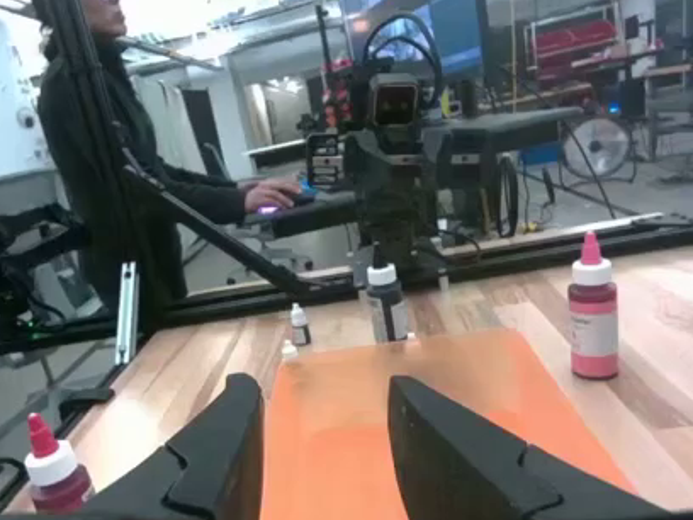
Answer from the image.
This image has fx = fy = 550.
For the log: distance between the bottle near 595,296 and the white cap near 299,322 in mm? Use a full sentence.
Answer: Going straight from the bottle near 595,296 to the white cap near 299,322 covers 314 millimeters.
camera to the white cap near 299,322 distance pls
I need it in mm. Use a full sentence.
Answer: The picture puts the white cap near 299,322 at a depth of 650 millimeters.
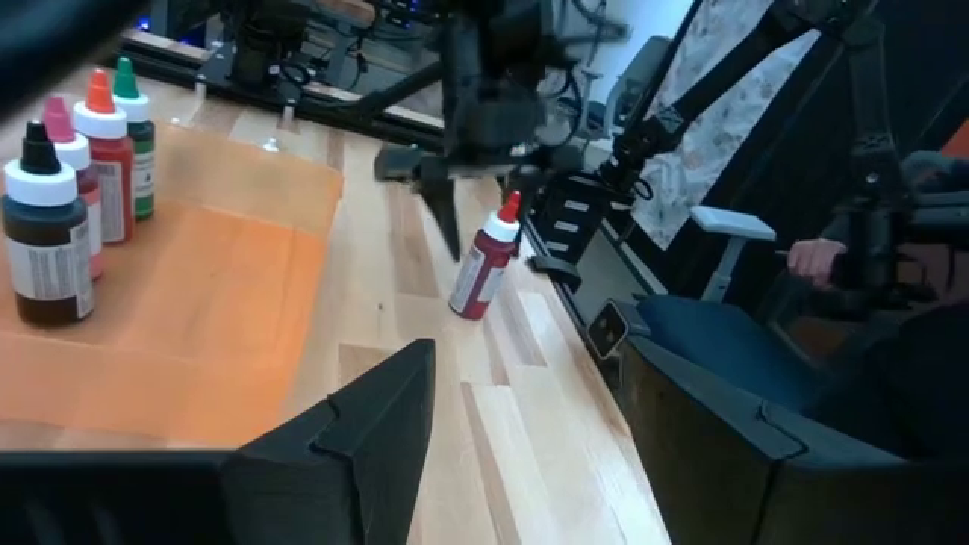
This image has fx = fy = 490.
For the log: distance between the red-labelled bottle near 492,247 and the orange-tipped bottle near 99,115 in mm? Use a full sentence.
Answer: Going straight from the red-labelled bottle near 492,247 to the orange-tipped bottle near 99,115 covers 282 millimeters.
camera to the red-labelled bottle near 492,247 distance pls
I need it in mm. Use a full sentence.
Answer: The picture puts the red-labelled bottle near 492,247 at a depth of 408 millimeters.
